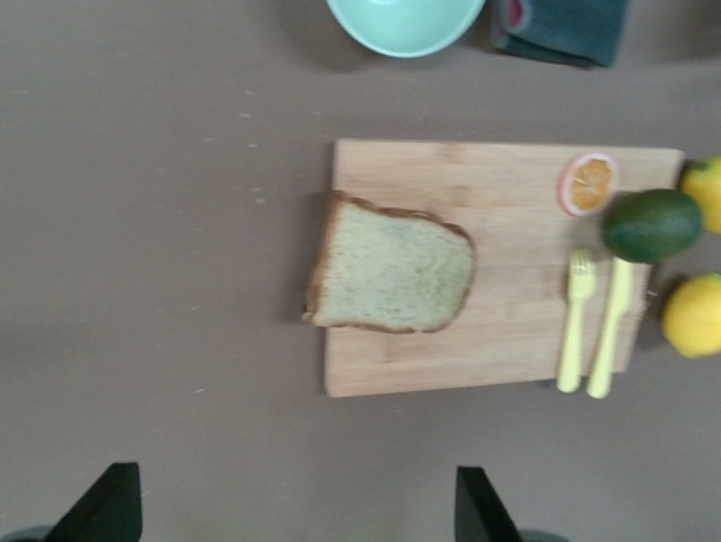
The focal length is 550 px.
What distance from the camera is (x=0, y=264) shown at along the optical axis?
1.362 ft

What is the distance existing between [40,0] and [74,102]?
0.07m

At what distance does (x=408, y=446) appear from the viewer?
1.897 feet

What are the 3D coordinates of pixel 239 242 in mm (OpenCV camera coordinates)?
(-103, -24, 459)

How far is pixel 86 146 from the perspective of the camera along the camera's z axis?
1.323 ft

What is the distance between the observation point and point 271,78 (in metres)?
0.42

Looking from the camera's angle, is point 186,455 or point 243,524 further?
point 243,524

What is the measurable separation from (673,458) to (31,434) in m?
0.73

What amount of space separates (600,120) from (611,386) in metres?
0.30

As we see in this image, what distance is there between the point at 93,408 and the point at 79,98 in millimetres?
265

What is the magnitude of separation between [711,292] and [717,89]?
0.641ft

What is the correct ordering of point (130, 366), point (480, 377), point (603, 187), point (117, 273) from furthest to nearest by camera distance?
point (480, 377) > point (603, 187) > point (130, 366) > point (117, 273)

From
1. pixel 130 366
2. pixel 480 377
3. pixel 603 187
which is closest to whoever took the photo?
pixel 130 366

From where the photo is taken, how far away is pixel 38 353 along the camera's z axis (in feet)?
1.46

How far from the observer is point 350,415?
54.6 cm

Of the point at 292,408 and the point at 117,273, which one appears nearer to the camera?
the point at 117,273

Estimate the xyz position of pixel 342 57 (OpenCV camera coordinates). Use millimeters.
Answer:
(-15, -168, 430)

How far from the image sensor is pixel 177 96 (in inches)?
16.08

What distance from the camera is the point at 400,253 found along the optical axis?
1.522ft

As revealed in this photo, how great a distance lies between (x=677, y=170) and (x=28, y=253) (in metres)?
0.59

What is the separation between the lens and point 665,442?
0.68m

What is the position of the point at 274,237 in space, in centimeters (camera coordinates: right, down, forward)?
(-7.4, -2.8, 46.6)

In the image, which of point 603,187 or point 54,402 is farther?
point 603,187
